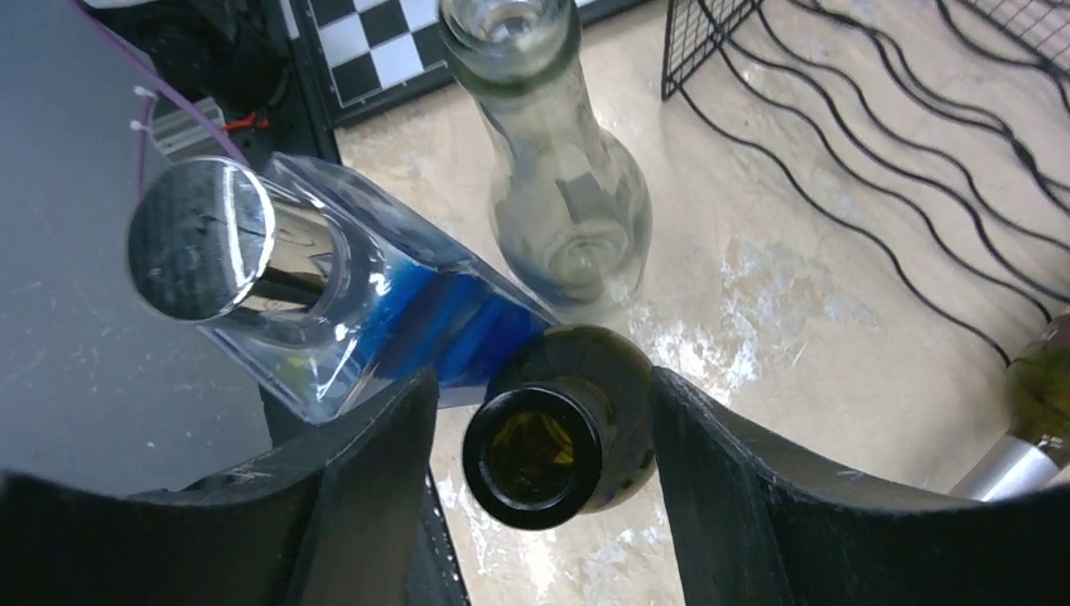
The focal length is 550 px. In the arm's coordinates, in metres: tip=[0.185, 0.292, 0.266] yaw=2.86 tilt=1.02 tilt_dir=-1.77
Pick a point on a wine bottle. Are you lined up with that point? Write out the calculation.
Wine bottle: at (1027, 457)
Where the gripper would land if it went straight down: (538, 407)
Gap right in the picture ≈ 0.247 m
Gap up in the picture ≈ -0.024 m
Picture right, in the arm's axes = (cos(yaw), sin(yaw)) = (cos(2.86), sin(2.86)) = (-0.961, 0.278)
Picture up, in the arm's axes = (-sin(yaw), cos(yaw)) = (-0.278, -0.961)
Move = gap right * picture right + gap up * picture up = 0.247 * (-0.961, 0.278) + (-0.024) * (-0.278, -0.961) = (-0.231, 0.092) m
Target = tip + move = (0.185, 0.292) + (-0.231, 0.092) = (-0.046, 0.384) m
Distance to move = sqrt((-0.231)^2 + 0.092^2) = 0.249 m
Lined up (within 0.02 m)? 0.249 >= 0.02, so no
